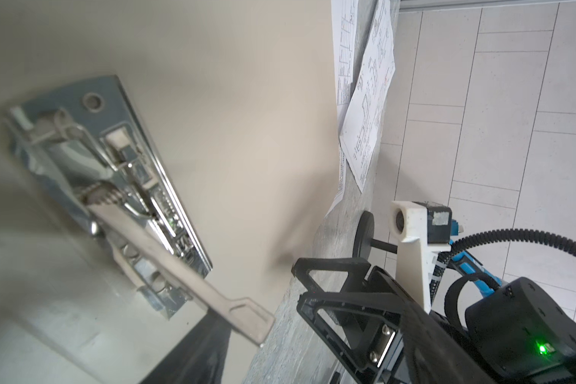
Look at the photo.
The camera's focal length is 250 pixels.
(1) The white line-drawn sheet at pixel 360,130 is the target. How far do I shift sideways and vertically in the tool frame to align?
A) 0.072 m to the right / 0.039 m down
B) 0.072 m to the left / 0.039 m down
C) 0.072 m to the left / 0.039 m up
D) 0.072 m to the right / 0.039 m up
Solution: A
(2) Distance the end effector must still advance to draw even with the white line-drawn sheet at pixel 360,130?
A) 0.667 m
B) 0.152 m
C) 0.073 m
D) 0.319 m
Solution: D
